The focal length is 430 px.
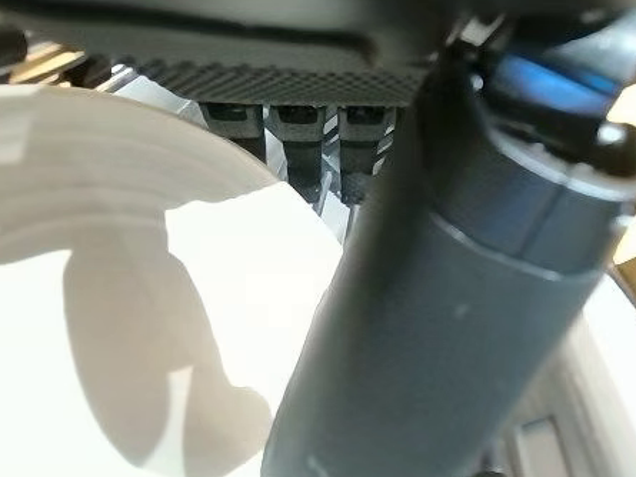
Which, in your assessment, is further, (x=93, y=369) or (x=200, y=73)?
(x=93, y=369)

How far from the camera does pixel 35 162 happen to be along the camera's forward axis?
0.125 meters

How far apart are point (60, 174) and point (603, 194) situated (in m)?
0.133

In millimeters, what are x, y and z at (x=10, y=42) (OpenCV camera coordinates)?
(-91, -58, 137)

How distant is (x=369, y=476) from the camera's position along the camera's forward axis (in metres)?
0.072

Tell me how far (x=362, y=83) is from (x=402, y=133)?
1.8cm

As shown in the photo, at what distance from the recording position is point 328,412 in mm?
71

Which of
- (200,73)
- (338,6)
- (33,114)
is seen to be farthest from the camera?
(33,114)

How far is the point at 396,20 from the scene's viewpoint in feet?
0.168

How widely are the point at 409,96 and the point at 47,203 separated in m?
0.108

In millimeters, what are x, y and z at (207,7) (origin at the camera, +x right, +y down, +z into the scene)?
(-13, -26, 51)

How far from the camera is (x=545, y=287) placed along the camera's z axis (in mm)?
51

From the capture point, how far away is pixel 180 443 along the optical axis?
14.2 cm

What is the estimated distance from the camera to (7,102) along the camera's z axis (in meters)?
0.113

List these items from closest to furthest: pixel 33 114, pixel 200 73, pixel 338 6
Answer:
pixel 338 6 → pixel 200 73 → pixel 33 114

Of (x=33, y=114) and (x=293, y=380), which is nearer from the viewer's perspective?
(x=293, y=380)

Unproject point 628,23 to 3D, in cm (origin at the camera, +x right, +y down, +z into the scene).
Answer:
(3.5, -2.5, 4.7)

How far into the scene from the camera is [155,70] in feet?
0.239

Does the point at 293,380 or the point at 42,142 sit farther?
the point at 42,142

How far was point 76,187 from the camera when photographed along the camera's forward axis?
0.435ft

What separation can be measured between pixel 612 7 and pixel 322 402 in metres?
0.067

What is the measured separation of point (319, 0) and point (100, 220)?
112 millimetres
